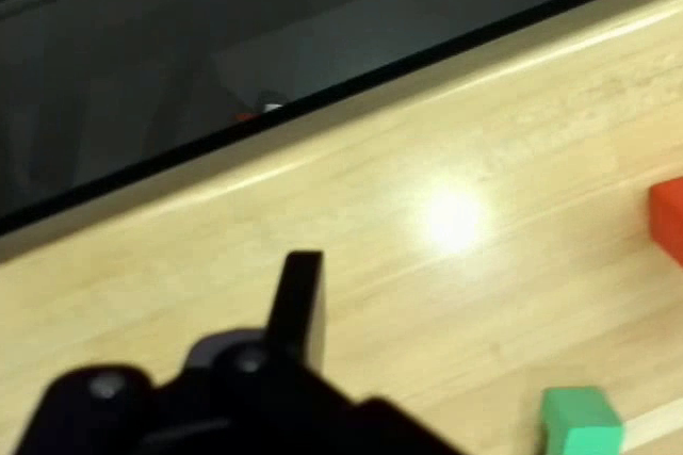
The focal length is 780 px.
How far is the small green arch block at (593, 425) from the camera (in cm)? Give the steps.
Real span ≈ 5.2 cm
Endpoints: (538, 423), (625, 427)
Span in the image = √((625 − 538)² + (427 − 423)²) = 87 px
Depth = focal length × real span / span in the image = 780 × 5.2 / 87 = 46.6 cm
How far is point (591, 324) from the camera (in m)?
0.464
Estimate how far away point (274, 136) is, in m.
0.383
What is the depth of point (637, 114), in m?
0.408
